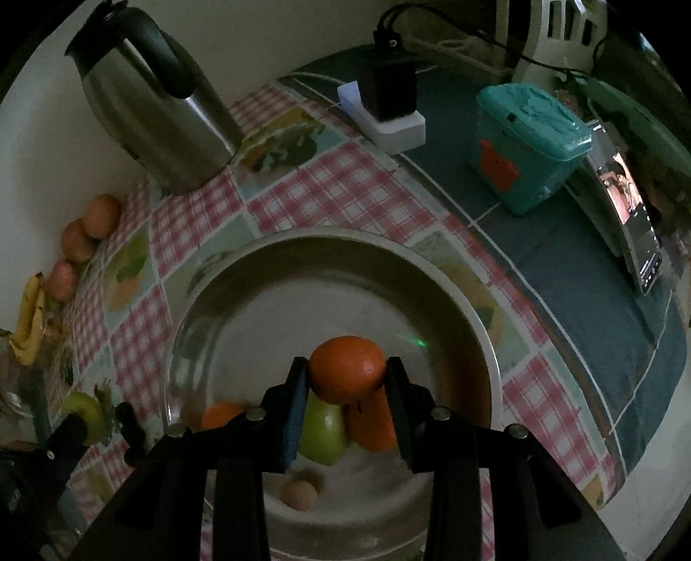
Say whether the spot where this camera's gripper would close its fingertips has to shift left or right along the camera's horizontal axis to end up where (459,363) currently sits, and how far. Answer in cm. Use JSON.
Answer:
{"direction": "right", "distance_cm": 6.9}

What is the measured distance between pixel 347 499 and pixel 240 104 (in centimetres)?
50.4

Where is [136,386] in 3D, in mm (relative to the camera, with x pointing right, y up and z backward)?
(-221, -96, -206)

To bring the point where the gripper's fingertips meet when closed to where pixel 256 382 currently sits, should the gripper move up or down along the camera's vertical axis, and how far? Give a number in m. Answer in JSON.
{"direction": "down", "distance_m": 0.028}

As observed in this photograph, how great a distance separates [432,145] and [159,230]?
31.9 centimetres

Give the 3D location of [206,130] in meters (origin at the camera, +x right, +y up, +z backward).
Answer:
(-0.151, 0.182, -0.219)

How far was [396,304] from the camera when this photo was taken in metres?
0.174

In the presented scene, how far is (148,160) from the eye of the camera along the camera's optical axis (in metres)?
0.205

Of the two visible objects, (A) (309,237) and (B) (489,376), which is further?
(A) (309,237)

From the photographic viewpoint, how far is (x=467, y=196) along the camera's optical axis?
0.635 ft

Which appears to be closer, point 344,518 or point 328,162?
point 344,518

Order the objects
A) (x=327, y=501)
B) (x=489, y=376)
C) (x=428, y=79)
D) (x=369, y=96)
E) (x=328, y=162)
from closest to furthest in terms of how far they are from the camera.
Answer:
(x=489, y=376)
(x=327, y=501)
(x=369, y=96)
(x=328, y=162)
(x=428, y=79)

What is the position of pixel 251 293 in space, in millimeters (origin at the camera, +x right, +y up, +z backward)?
(-71, 2, -195)

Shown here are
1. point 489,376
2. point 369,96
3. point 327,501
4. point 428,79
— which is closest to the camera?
point 489,376

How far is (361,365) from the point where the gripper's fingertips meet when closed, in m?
0.023

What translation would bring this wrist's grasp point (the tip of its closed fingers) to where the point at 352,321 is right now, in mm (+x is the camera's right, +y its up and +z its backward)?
(5, 19, -52)

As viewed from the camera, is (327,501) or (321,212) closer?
(327,501)

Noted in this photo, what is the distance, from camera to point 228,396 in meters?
0.184

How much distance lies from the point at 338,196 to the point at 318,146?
7.4 cm

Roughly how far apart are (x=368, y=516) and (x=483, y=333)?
144 millimetres

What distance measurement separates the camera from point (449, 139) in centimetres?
21.5

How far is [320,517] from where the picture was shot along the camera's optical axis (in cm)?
14.1

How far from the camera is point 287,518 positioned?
0.462ft

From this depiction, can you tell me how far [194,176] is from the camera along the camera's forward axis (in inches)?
9.86

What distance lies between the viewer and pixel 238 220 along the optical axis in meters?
0.231

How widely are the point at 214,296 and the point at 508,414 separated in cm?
22.8

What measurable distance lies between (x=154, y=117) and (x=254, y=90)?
0.225 m
